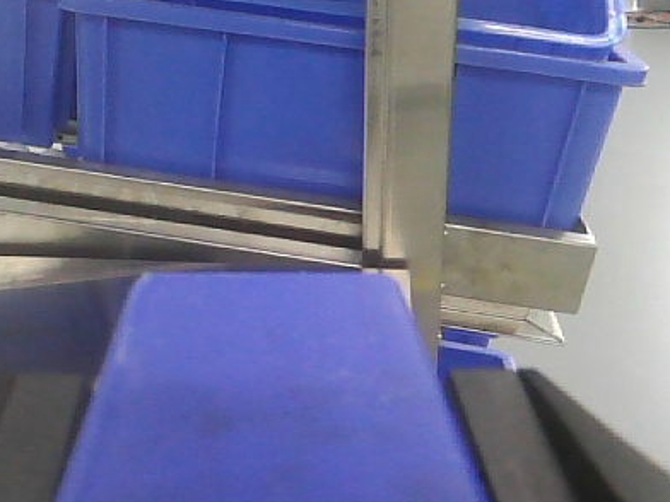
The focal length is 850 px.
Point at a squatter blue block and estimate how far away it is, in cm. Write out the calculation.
Pixel: (272, 478)
Endpoints: (74, 455), (470, 455)
Apparent size = 470 - 74 = 396 px
Physical size ≈ 4.1 cm
Depth = focal length · physical size / apparent size = 850 · 4.1 / 396 = 8.8 cm
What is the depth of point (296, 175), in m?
0.720
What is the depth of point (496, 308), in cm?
73.5
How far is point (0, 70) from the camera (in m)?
0.765
